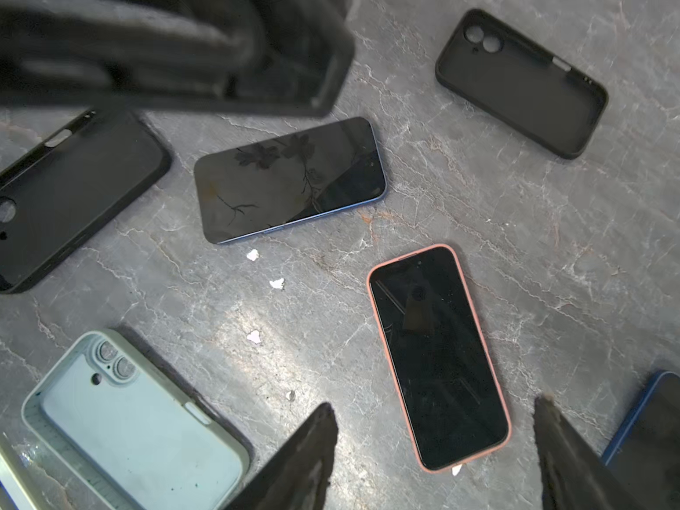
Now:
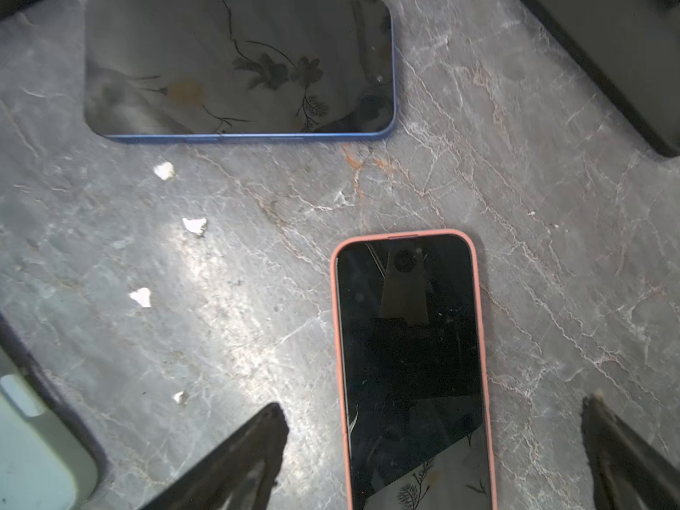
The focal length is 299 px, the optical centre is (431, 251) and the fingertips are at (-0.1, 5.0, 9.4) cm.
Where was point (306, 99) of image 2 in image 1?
[330, 187]
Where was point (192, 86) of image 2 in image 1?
[264, 200]
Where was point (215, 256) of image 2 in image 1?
[293, 299]
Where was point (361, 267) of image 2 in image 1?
[385, 283]
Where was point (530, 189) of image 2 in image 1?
[484, 205]
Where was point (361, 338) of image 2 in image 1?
[396, 329]
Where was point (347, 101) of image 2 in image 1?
[355, 183]
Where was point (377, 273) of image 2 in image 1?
[396, 285]
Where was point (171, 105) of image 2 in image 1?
[255, 215]
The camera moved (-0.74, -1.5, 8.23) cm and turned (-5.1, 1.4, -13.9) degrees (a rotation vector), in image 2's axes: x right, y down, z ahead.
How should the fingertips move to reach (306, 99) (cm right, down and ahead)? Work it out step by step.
Match in image 1: (330, 187)
Lens distortion: small
Without the rotation = (330, 187) rotated by (5.1, -1.4, 13.9) degrees = (341, 134)
Disparity in x = 341 − 306 = 35 px
Pixels from centre = 341 − 431 = -90 px
Depth = (focal length × move right − pixels from centre × move ahead) / disparity = (299 × (-0.74) − (-90) × 8.23) / 35 = (-221.26 − (-740.7)) / 35 = 519.44 / 35 = 14.8 cm
Right of the camera ≈ -6.3 cm
Down from the camera ≈ -7.1 cm
Offset = (right, down, depth) − fingertips = (-6.3, -7.1, 14.8) − (-0.1, 5.0, 9.4) = (-6.2, -12.1, 5.4) cm
Between the fingers? no
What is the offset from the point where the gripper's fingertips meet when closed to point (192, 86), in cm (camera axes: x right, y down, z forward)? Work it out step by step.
Match in image 1: (264, 200)
Lens distortion: small
Without the rotation = (264, 200) rotated by (5.1, -1.4, 13.9) degrees = (271, 130)
Disparity in x = 271 − 192 = 79 px
Pixels from centre = 271 − 431 = -160 px
Depth = (focal length × move right − pixels from centre × move ahead) / disparity = (299 × (-0.74) − (-160) × 8.23) / 79 = (-221.26 − (-1316.8)) / 79 = 1095.54 / 79 = 13.9 cm
Right of the camera ≈ -11.2 cm
Down from the camera ≈ -7.2 cm
Offset = (right, down, depth) − fingertips = (-11.2, -7.2, 13.9) − (-0.1, 5.0, 9.4) = (-11.1, -12.2, 4.5) cm
Between the fingers? no
